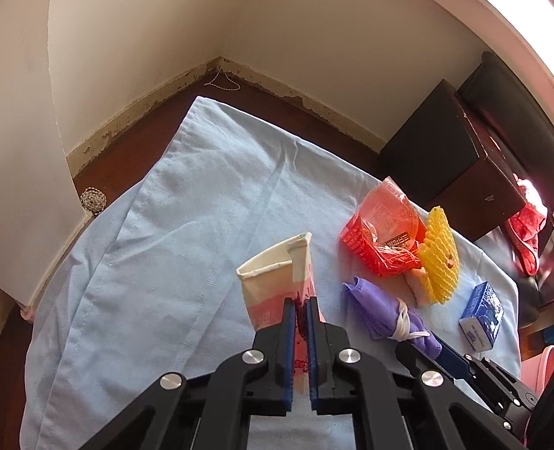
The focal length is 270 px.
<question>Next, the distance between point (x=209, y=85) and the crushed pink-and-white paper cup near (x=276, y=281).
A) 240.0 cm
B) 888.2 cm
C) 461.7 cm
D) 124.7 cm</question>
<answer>D</answer>
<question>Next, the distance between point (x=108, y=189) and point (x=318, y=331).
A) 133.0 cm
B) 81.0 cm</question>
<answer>B</answer>
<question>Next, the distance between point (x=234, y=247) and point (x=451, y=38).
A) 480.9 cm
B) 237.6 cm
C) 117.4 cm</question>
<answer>C</answer>
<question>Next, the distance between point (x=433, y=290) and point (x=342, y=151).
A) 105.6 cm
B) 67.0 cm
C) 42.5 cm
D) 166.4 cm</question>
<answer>A</answer>
